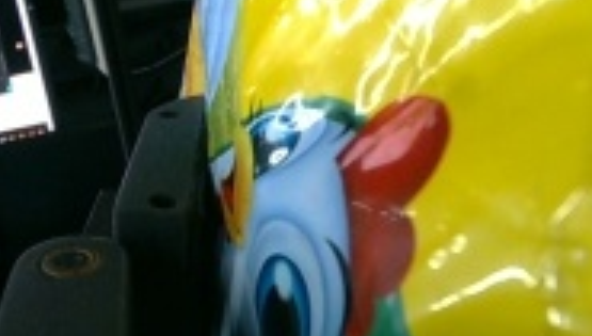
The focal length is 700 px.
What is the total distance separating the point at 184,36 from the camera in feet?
6.089

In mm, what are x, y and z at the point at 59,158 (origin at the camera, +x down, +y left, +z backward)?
(-23, 556, -1604)

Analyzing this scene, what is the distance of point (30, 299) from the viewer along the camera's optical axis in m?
0.076

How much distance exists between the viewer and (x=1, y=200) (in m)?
1.734

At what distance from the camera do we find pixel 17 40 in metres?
1.598

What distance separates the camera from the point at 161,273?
94 millimetres

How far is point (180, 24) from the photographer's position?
1845 millimetres

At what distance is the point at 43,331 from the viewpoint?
0.237 feet

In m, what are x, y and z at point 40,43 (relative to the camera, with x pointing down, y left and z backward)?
(-0.298, 0.612, -1.624)

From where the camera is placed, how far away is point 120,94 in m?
1.202

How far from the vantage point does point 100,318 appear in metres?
0.075
